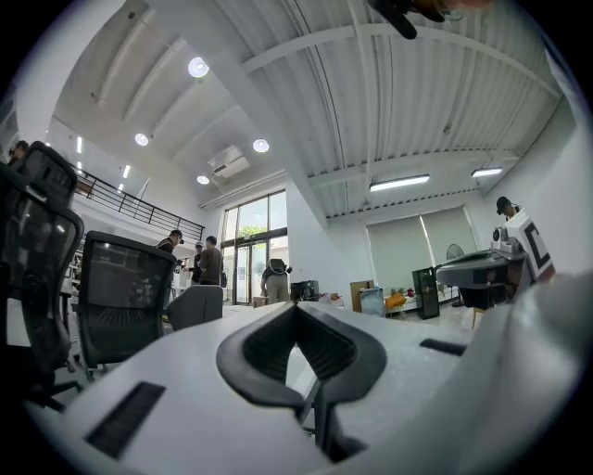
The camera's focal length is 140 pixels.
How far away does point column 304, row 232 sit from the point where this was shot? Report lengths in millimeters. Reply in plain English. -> From where the picture was taken, point column 304, row 232 is about 4392 mm away.
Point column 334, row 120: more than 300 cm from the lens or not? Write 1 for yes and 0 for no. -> 0
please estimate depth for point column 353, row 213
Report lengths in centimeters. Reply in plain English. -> The depth of point column 353, row 213 is 402.5 cm.
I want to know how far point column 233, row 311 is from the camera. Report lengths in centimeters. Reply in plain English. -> In this image, the depth of point column 233, row 311 is roughly 371.4 cm.
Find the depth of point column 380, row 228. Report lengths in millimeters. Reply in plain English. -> The estimated depth of point column 380, row 228 from the camera is 3751 mm.
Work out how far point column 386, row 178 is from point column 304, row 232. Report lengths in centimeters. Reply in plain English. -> The real-world distance between point column 386, row 178 and point column 304, row 232 is approximately 273.3 cm.
